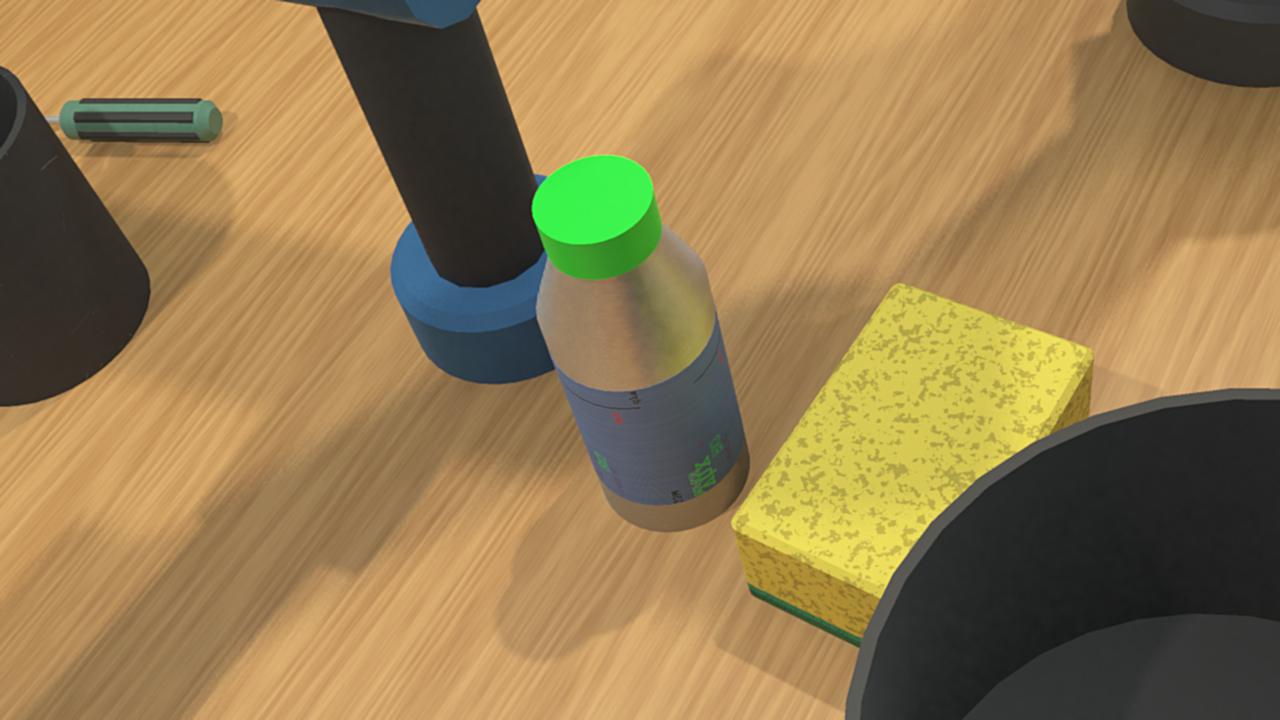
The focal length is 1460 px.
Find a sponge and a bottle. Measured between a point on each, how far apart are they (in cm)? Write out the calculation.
Sponge: at (898, 450), depth ≈ 38.8 cm
Bottle: at (638, 347), depth ≈ 36.7 cm
Difference across the image ≈ 7.4 cm
Depth difference = 38.8 − 36.7 = 2.1 cm
Total distance = √(difference across the image² + depth difference²) = √(7.4² + 2.1²) = 7.7 cm
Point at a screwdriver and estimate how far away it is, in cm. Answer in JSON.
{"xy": [140, 120], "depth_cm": 58.0}
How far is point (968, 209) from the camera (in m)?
0.488
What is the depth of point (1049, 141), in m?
0.500
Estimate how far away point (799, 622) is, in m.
0.405
